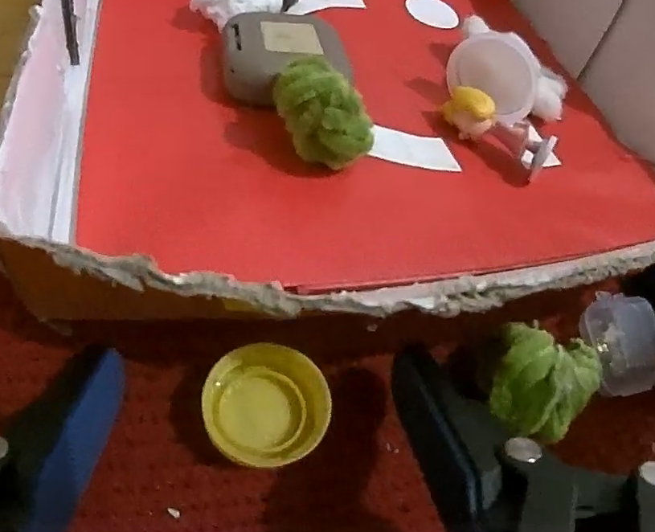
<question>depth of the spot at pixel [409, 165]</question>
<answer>Measured from the camera, the spot at pixel [409, 165] is 17.3 centimetres away.</answer>
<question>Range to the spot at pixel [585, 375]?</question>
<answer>The camera sees the spot at pixel [585, 375] at a depth of 12.4 centimetres.</answer>
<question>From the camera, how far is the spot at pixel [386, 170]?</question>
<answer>The depth of the spot at pixel [386, 170] is 16.8 centimetres.</answer>
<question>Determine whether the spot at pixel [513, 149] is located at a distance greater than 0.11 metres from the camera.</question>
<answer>yes</answer>
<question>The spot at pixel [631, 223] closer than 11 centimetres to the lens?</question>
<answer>no</answer>
